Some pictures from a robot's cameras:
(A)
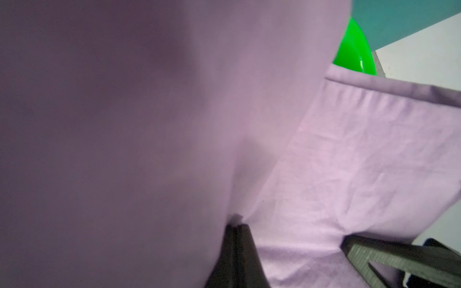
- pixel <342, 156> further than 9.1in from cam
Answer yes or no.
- No.
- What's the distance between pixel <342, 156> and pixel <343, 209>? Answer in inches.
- 1.4in.
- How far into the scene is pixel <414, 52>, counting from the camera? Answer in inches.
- 15.9in.
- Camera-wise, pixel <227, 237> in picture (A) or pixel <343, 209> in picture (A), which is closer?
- Pixel <227, 237> in picture (A).
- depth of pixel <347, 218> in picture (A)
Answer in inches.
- 4.5in.
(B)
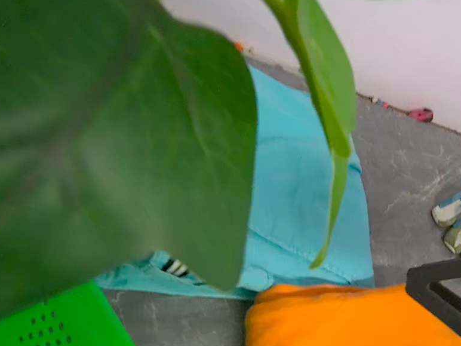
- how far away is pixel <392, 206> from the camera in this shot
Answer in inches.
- 20.1in.
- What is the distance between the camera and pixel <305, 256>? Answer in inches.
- 15.0in.
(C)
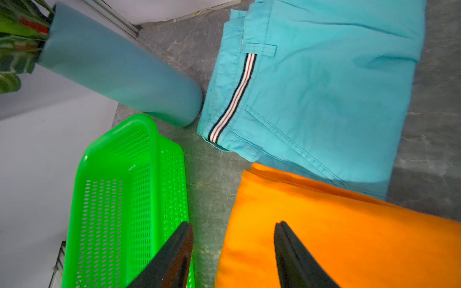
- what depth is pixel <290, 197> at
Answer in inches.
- 7.4in.
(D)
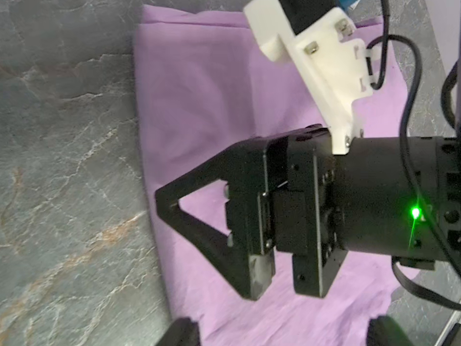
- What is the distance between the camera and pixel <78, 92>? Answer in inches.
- 8.8in.
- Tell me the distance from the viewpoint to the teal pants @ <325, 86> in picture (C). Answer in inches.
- 7.4in.
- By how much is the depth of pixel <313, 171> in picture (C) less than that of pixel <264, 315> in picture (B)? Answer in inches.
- 5.4in.
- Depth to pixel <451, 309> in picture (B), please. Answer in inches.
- 7.4in.
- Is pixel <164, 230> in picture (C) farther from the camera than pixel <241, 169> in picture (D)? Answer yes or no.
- Yes.
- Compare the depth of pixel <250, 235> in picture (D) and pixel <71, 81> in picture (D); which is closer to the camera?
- Pixel <250, 235> in picture (D).
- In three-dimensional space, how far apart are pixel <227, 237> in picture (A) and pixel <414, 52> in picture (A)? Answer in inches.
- 24.4in.
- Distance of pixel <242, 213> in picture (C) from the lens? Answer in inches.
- 8.5in.
